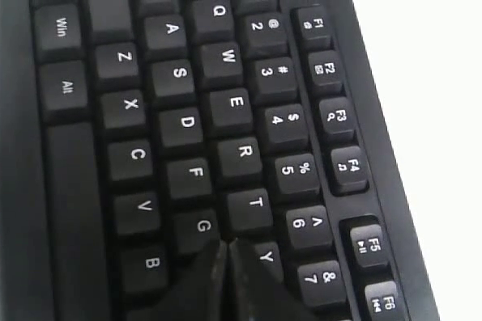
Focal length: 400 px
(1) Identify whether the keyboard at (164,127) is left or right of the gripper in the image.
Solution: Left, that's it.
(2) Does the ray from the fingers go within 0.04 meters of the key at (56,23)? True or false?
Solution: false
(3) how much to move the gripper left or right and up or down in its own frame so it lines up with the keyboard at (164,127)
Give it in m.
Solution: Move 0.022 meters to the left and 0.041 meters up.
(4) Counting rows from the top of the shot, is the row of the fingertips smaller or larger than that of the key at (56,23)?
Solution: The row number is larger for the fingertips.
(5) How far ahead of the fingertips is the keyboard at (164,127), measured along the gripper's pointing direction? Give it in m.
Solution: 0.039 meters ahead.
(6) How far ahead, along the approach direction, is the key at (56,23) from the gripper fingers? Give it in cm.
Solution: Approximately 6.0 centimeters.
